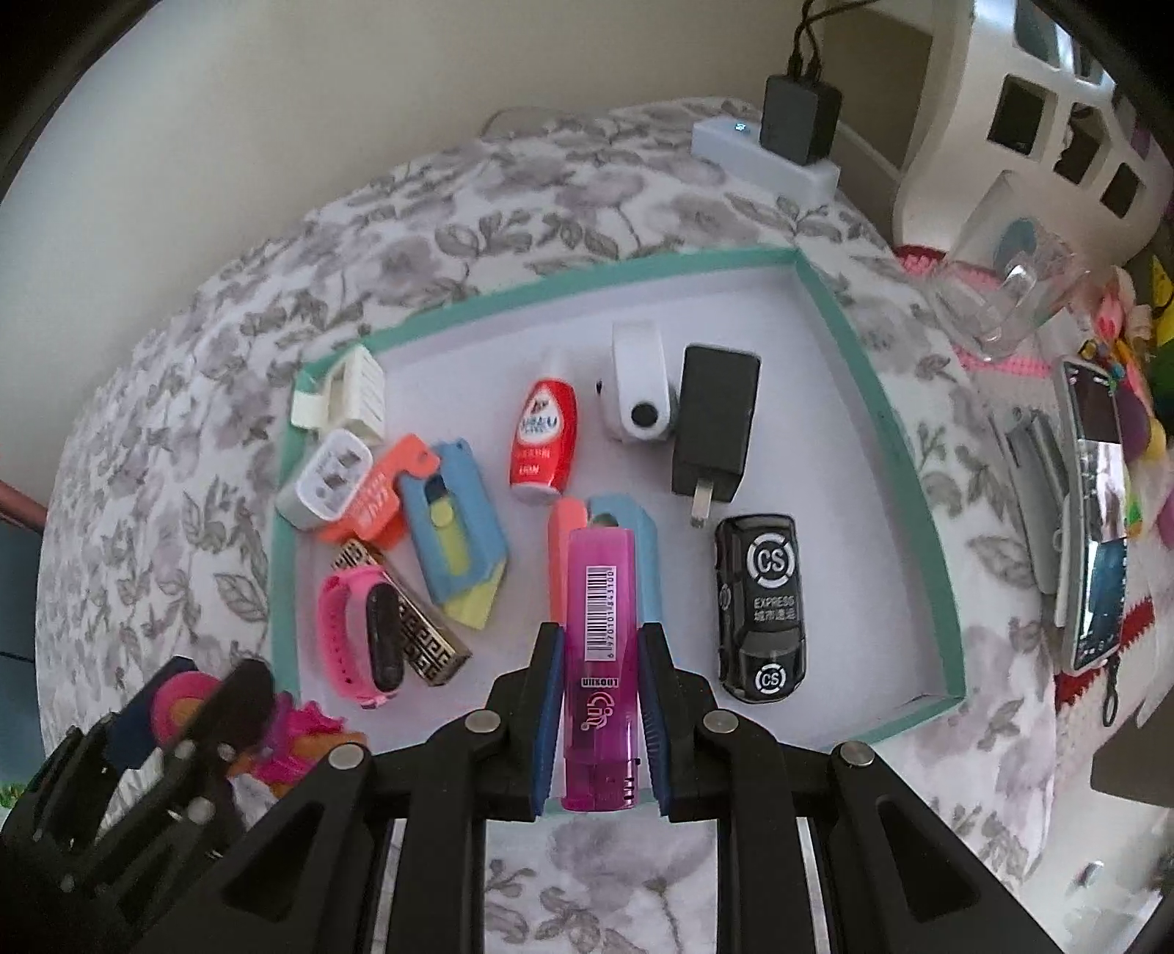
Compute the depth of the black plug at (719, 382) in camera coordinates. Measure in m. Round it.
0.16 m.
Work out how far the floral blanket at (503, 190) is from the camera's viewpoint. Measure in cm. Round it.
29 cm.
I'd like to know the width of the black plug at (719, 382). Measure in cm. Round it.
3 cm.
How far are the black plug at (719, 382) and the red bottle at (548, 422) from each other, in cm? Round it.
7 cm.
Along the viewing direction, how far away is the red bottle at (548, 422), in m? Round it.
0.19 m.
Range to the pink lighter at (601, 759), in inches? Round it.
4 in.
